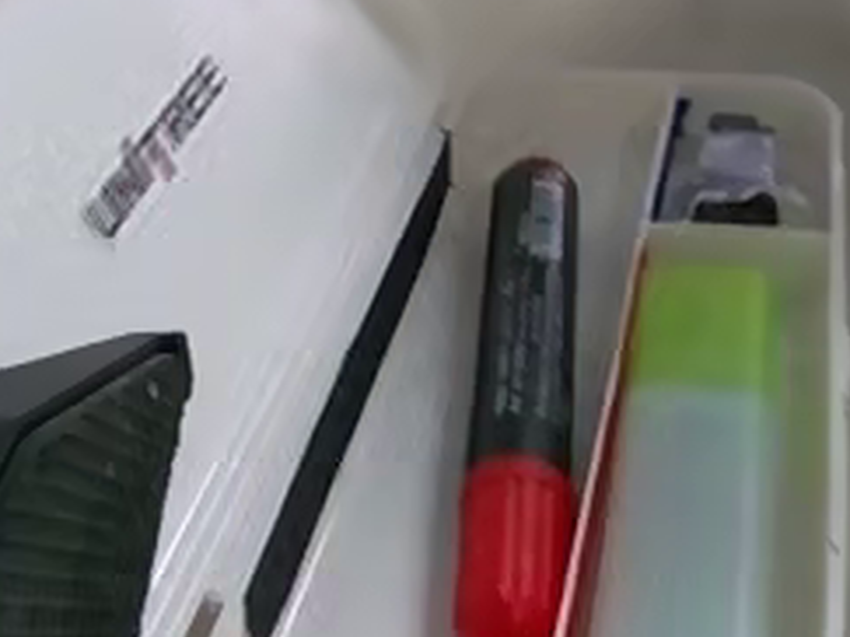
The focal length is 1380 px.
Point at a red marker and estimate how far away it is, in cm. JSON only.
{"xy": [512, 407], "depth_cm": 22.7}
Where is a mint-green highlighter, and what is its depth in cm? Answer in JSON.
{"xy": [683, 537], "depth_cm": 21.0}
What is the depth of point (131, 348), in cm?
9.4
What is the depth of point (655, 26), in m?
0.352
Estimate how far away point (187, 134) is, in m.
0.223
